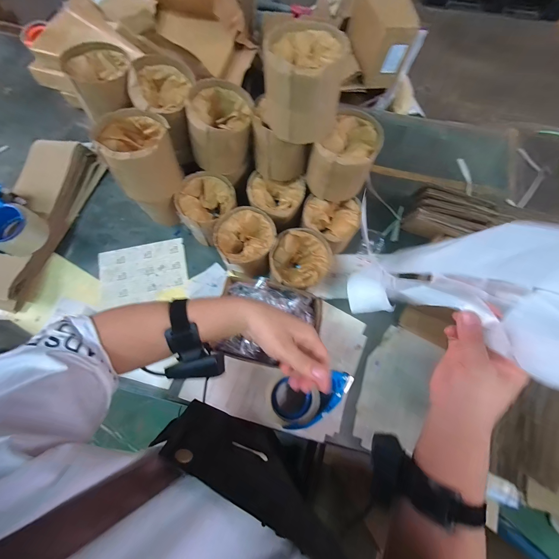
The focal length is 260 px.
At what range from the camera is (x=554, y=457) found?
383mm

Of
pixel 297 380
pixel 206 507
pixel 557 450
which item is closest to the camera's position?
pixel 206 507

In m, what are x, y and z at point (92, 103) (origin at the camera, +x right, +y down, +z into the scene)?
(-0.355, -0.334, 0.494)

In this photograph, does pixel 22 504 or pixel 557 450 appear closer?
pixel 22 504

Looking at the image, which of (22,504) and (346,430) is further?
(346,430)

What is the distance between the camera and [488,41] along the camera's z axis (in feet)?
5.411

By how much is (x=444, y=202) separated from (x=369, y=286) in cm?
22.8

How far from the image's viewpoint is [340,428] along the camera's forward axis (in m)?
0.516

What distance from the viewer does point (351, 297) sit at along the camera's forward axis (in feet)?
1.786

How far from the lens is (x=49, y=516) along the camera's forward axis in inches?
5.88

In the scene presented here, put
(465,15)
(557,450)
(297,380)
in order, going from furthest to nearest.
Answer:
1. (465,15)
2. (557,450)
3. (297,380)

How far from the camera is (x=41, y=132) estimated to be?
0.733 meters

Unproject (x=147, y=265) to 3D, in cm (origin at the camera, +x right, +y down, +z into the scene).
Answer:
(-30.0, -3.1, 59.3)

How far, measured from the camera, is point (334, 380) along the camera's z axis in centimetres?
48.3

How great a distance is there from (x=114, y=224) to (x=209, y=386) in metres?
0.436

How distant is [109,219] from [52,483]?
0.587 meters

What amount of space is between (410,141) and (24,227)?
91.2 cm

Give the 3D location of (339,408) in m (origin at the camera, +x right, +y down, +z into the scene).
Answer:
(0.121, 0.260, 0.525)

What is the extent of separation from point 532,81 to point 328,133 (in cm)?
214.7

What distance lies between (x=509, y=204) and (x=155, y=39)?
84.6 cm

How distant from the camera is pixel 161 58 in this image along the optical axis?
18.60 inches

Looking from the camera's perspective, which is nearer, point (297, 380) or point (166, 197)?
point (297, 380)

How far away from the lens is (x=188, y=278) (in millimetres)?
594
